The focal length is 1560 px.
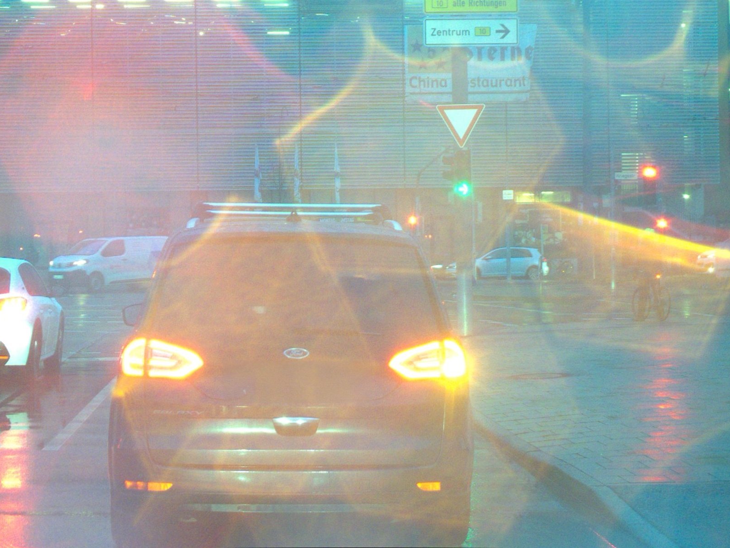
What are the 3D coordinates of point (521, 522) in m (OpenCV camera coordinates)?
(0.71, 1.13, 7.13)

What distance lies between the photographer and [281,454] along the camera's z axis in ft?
23.5

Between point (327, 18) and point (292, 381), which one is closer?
point (292, 381)

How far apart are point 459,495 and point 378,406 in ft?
1.80

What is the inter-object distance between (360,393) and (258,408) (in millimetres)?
468

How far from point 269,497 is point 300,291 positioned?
3.09 feet

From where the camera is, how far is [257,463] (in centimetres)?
715

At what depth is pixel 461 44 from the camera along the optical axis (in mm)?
26690

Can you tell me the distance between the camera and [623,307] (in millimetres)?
26795

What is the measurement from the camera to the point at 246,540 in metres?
7.10

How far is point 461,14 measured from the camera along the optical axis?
26.7 meters

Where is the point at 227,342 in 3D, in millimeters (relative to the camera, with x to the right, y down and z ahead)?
(-632, 312, 7179)

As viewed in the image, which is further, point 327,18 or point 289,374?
point 327,18

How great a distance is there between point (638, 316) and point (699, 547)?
18537 millimetres

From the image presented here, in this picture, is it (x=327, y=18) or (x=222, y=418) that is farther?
(x=327, y=18)

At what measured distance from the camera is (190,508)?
709 cm

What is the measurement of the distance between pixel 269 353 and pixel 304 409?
11.8 inches

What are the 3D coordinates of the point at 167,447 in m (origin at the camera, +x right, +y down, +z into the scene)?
(-0.90, 0.78, 7.11)

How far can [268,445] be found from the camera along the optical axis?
7083mm

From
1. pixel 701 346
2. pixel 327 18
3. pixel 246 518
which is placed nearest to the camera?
pixel 246 518

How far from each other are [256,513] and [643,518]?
2.93m

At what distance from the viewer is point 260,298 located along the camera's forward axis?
7.15 metres

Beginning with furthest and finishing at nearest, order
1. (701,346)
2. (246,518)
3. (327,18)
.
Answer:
(327,18) → (701,346) → (246,518)
